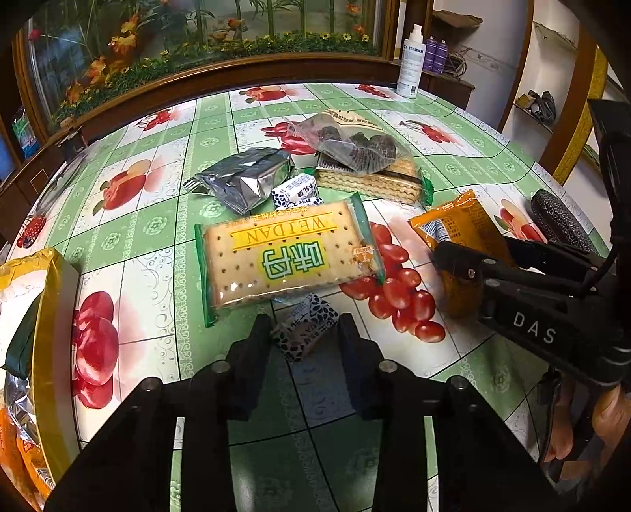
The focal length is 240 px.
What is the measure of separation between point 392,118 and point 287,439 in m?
0.38

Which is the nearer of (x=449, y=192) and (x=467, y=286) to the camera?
(x=467, y=286)

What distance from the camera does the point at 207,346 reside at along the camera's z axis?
12.1cm

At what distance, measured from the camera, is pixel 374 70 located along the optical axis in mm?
939

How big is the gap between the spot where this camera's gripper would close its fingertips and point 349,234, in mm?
54

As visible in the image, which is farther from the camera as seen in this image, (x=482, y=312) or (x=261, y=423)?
(x=261, y=423)

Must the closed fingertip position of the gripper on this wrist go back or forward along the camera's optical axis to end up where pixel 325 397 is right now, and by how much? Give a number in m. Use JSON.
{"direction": "back", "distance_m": 0.024}

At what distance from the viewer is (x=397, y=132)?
0.27 metres

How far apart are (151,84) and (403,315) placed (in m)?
1.16

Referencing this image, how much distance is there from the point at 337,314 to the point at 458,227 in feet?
0.36

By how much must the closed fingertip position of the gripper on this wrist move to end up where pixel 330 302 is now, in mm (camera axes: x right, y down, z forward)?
(16, -9, 6)

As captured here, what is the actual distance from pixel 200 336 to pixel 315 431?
80 millimetres

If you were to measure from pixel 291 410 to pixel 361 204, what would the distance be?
0.12 m

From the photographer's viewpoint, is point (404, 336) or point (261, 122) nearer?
point (404, 336)

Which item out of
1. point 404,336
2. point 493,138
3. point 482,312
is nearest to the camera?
point 482,312

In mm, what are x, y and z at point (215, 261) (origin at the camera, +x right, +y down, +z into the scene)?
(-47, 2, 123)

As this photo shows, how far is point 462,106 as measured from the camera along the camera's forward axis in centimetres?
104.8

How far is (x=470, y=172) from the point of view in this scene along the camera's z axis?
22.9 centimetres

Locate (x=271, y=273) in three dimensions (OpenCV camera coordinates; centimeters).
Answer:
(-1.6, 0.8, 12.4)

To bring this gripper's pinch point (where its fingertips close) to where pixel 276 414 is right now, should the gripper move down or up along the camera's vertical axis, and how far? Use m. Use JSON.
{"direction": "down", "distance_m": 0.042}

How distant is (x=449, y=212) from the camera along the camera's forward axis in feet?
0.51

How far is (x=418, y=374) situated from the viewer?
111 millimetres

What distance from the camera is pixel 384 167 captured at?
0.599 feet

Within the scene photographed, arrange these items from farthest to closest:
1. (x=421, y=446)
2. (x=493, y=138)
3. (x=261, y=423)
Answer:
(x=493, y=138)
(x=261, y=423)
(x=421, y=446)

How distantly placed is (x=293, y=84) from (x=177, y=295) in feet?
1.42

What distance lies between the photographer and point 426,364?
114 millimetres

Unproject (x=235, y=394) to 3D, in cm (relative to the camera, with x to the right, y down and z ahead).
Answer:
(-2.2, 4.5, 6.9)
